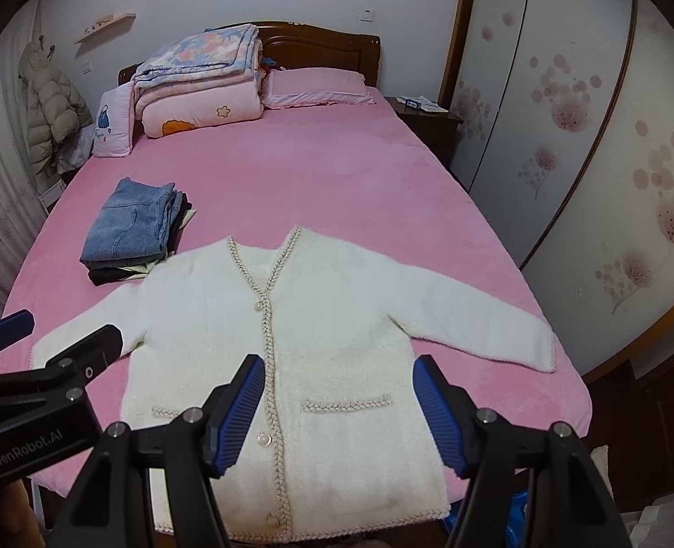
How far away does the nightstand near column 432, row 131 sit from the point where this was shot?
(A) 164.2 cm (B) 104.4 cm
(A)
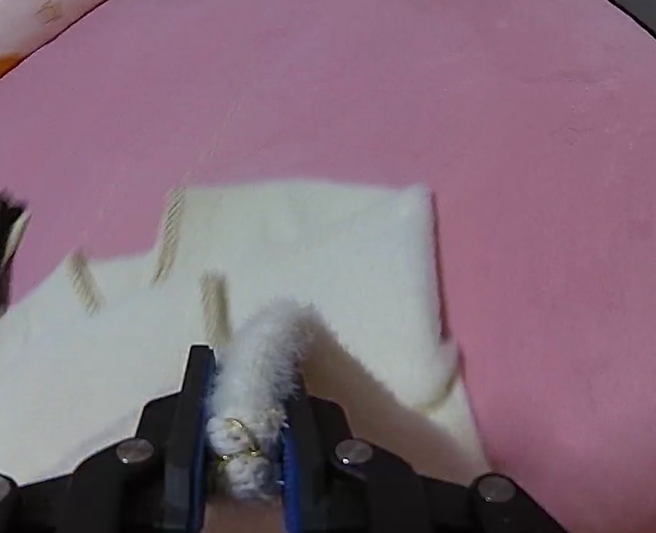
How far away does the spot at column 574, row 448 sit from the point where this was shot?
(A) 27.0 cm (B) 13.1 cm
(A)
